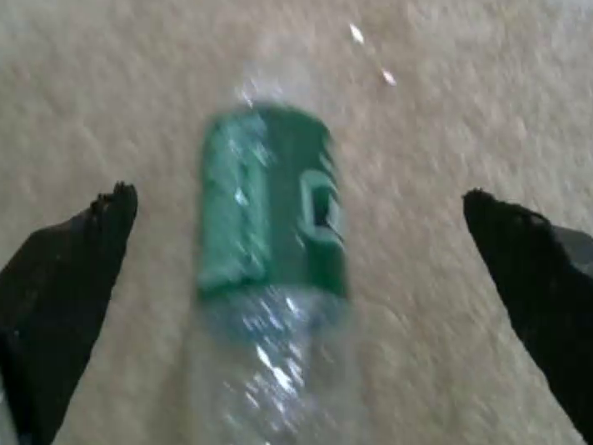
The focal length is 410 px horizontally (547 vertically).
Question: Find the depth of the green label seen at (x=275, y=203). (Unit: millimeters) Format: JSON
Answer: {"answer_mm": 142}

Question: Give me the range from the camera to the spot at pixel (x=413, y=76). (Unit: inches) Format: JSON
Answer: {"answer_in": 10.1}

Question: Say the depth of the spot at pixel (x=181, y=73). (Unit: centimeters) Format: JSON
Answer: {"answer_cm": 24.0}

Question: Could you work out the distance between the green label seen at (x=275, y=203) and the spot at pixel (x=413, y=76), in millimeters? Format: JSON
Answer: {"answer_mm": 155}

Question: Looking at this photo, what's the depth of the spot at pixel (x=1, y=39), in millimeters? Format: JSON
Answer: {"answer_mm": 236}

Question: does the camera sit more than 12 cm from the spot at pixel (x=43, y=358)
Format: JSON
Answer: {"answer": false}

